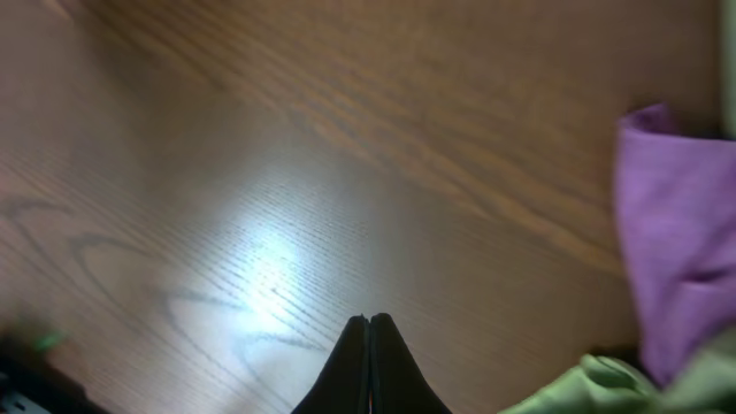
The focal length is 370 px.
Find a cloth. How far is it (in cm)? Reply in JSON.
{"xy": [675, 171], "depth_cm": 25.3}
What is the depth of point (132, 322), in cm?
39.6
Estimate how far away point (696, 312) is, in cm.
25.3
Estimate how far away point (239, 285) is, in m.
0.365
